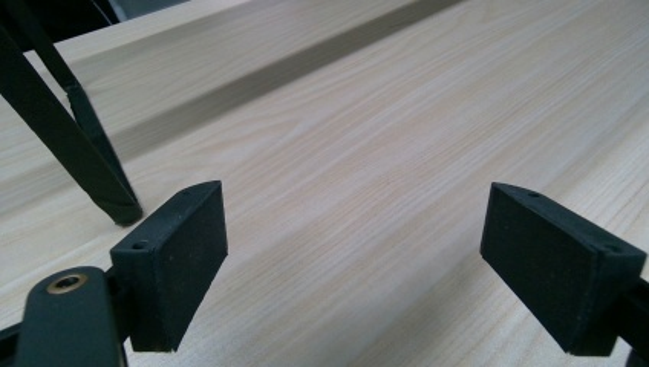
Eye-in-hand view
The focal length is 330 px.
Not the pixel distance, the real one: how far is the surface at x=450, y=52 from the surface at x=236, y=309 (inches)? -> 11.1 in
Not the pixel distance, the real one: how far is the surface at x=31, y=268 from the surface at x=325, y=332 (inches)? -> 6.3 in
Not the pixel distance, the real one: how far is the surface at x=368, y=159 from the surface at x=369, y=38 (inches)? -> 7.2 in
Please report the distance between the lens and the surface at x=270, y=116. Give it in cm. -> 25.6 cm
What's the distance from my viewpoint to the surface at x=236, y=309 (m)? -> 0.154 m
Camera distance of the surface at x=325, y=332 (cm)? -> 14.3 cm
